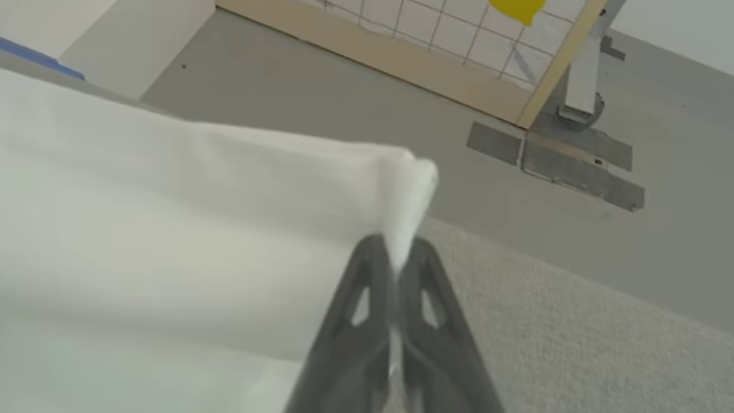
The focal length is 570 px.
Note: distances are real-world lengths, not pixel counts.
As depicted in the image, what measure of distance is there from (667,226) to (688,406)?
0.536m

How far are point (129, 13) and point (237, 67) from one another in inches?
6.13

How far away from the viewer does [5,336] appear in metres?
0.189

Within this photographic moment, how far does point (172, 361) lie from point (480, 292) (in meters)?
0.122

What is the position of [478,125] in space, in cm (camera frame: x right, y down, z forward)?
(14.5, -10.5, 73.3)

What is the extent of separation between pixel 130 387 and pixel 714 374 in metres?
0.230

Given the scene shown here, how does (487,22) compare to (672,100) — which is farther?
(672,100)

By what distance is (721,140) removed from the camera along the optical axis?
79.4 cm

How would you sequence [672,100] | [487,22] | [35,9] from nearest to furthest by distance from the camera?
1. [35,9]
2. [487,22]
3. [672,100]

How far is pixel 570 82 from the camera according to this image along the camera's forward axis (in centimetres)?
70.3

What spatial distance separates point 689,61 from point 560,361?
709 mm

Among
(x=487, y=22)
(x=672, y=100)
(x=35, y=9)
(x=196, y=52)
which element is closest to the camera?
(x=35, y=9)

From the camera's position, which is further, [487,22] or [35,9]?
[487,22]

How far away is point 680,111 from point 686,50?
0.096 m

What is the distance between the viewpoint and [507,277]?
250mm

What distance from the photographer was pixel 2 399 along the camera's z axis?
17.9cm

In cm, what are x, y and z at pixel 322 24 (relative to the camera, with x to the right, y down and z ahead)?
(-5.6, -23.3, 72.6)

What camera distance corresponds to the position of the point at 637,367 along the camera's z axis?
0.225 m

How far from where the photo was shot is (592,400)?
0.693 feet

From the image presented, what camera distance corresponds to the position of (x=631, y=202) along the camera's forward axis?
0.702m

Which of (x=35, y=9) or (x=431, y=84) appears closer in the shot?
(x=35, y=9)

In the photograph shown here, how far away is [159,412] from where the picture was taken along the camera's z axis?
0.182 metres

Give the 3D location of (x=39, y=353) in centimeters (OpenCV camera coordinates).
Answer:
(-10.8, 4.9, 18.7)
